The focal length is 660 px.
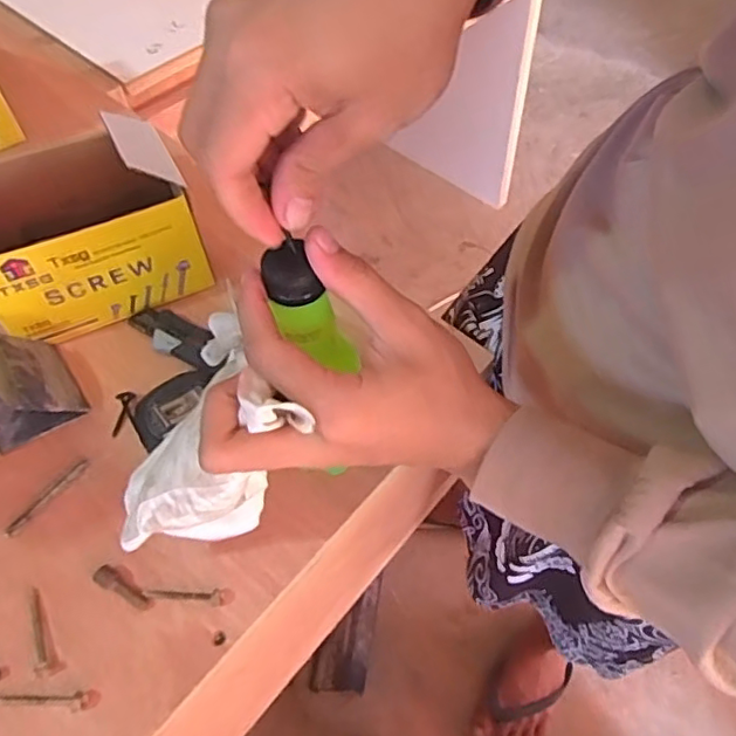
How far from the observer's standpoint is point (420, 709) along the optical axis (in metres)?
1.117

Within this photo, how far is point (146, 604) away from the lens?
0.437 meters

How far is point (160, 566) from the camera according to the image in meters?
0.450

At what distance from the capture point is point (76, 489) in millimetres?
478

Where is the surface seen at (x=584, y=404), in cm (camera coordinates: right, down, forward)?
(12.3, 2.0, 36.4)

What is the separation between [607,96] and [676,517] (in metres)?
2.108

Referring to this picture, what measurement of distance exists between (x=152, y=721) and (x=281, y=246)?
28.4cm

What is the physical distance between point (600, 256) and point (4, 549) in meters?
0.411

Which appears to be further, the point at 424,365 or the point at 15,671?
the point at 15,671

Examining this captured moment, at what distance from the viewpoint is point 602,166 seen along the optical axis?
39.6 centimetres

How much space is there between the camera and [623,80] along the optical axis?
2026 mm

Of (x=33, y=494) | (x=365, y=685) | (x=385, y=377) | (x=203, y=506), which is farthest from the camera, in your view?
(x=365, y=685)

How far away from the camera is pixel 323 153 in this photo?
0.276m

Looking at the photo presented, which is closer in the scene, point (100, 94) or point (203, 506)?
point (203, 506)

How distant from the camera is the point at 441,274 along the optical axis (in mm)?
1603

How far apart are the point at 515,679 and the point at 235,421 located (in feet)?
3.021

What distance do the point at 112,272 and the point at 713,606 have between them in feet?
1.461

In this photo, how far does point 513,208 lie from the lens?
172.1cm

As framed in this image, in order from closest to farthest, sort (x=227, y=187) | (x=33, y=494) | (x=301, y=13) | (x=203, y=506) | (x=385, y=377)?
(x=301, y=13) < (x=227, y=187) < (x=385, y=377) < (x=203, y=506) < (x=33, y=494)

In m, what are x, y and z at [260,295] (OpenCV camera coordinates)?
(-0.049, -0.035, 0.318)

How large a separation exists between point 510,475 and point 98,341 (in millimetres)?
365

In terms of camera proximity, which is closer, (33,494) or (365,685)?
(33,494)

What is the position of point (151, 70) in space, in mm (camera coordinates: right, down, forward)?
(-232, -326, 740)
